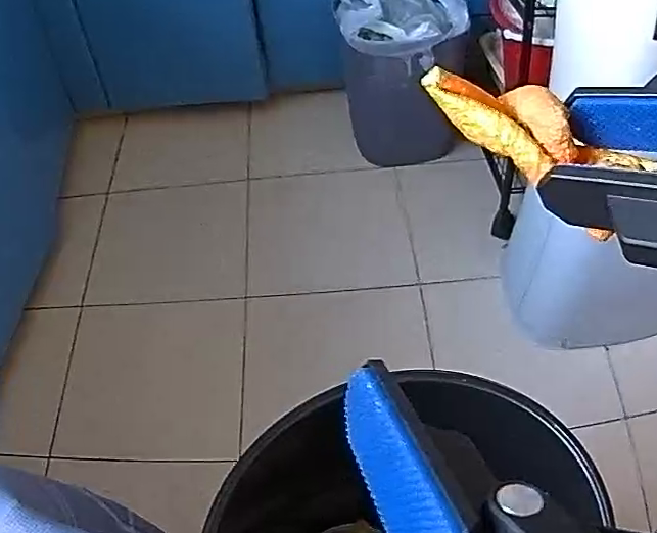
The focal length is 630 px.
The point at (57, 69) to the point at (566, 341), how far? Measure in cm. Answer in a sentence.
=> The distance is about 113.4 cm.
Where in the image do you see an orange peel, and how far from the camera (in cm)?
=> (500, 125), 14.5 cm
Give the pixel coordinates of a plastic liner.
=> (399, 15)
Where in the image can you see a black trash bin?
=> (561, 436)
